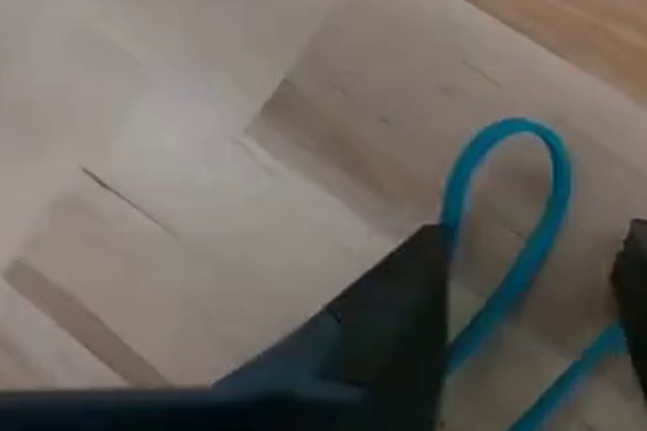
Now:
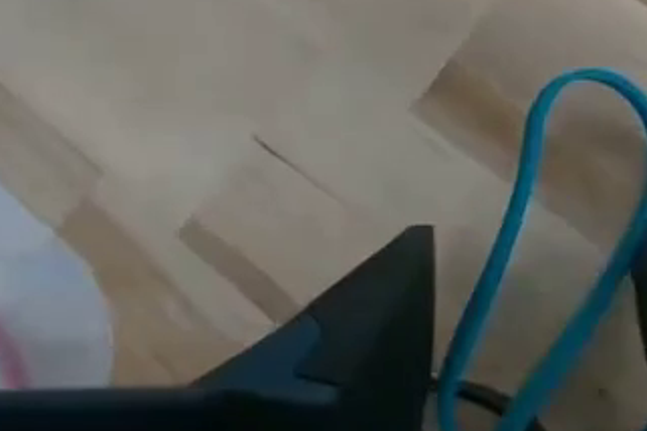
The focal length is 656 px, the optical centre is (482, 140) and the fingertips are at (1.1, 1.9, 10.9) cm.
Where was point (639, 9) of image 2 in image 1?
[482, 18]
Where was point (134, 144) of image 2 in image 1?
out of view
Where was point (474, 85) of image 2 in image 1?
[311, 105]
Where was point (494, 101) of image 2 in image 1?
[334, 122]
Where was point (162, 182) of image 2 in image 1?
out of view
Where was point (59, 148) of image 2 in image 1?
out of view
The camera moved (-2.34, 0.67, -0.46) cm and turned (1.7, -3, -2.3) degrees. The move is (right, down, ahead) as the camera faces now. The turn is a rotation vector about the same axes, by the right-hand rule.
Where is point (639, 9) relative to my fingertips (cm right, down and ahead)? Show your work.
Match in image 1: (482, 18)
Lens distortion: small
With the camera's turn undone = (482, 18) rotated by (-1.7, 3, 2.3) degrees = (521, 39)
Parallax in x = 521 - 639 = -118 px
Pixels from centre = 521 - 482 = 39 px
Depth = (focal length * move right - pixels from centre * move ahead) / parallax = (656 * (-2.34) - 39 * (-0.46)) / (-118) = (-1535.04 - (-17.94)) / (-118) = -1517.1 / (-118) = 12.9 cm
Right of the camera = (x - centre x) * depth / focal length = (639 - 482) * 12.9 / 656 = 3.1 cm
Down from the camera = (y - centre y) * depth / focal length = (9 - 140) * 12.9 / 656 = -2.6 cm
From the fingertips = (right, down, depth) - fingertips = (3.1, -2.6, 12.9) - (1.1, 1.9, 10.9) = (2.0, -4.5, 2.0) cm
Between the fingers? no
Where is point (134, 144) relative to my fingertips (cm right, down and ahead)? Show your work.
Match in image 1: out of view, so can't triangulate
Depth by eye ~ 13.2 cm
Right of the camera = (x - centre x) * depth / focal length = (134 - 482) * 13.2 / 656 = -7.0 cm
Down from the camera = (y - centre y) * depth / focal length = (144 - 140) * 13.2 / 656 = 0.1 cm
From the fingertips = (right, down, depth) - fingertips = (-7.0, 0.1, 13.2) - (1.1, 1.9, 10.9) = (-8.1, -1.8, 2.3) cm
Between the fingers? no
